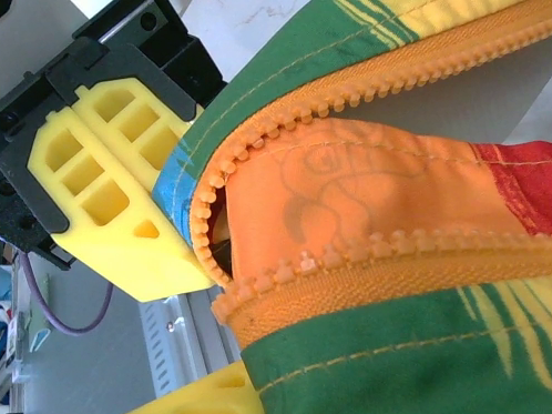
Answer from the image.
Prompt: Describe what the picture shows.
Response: A yellow and black robot gripper is beside a colorful green, orange, yellow, blue and red fabric item with an open orange zipper, with a purple cable in the background.

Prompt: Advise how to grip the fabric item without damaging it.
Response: Pinch a flat part of the cloth gently, keeping the jaws off the zipper teeth, and avoid pulling hard on the seams.

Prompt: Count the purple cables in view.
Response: There is one purple cable.

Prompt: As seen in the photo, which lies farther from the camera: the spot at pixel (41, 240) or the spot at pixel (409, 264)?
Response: spot at pixel (41, 240)

